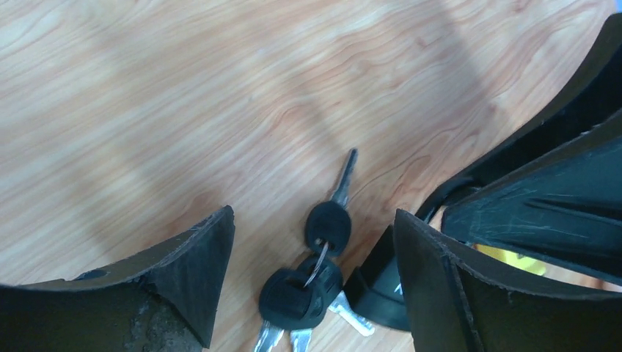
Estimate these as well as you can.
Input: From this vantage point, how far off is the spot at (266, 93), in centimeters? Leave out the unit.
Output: 16.3
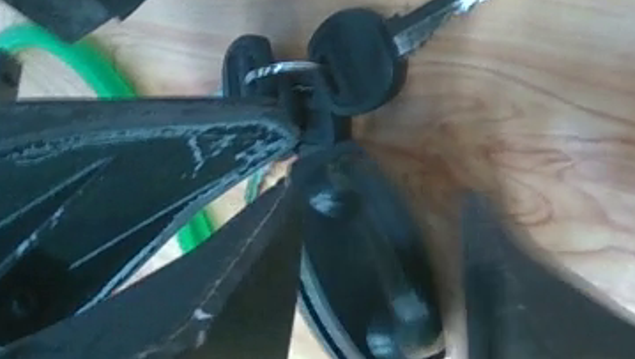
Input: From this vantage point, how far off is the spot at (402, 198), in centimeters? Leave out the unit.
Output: 19.4
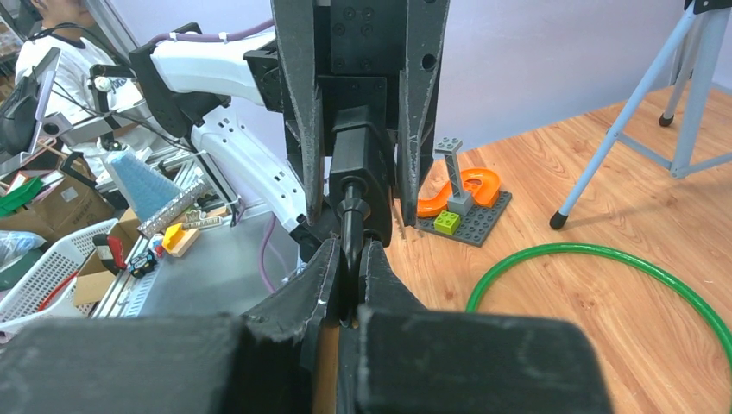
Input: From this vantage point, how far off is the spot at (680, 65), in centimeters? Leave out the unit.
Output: 76.8
